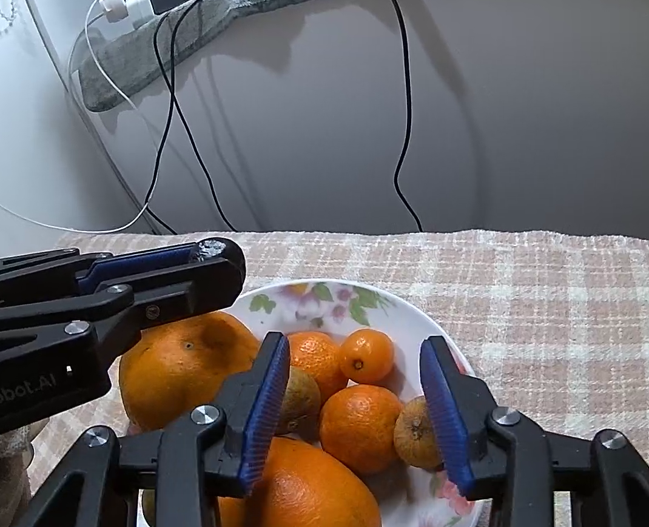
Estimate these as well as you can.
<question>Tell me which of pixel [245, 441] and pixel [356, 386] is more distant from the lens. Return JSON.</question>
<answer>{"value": "pixel [356, 386]"}</answer>
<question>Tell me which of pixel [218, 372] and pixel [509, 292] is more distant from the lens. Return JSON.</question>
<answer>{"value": "pixel [509, 292]"}</answer>
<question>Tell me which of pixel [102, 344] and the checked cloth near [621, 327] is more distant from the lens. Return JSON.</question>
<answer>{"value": "checked cloth near [621, 327]"}</answer>
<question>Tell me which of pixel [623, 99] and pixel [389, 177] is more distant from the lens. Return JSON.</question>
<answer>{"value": "pixel [389, 177]"}</answer>
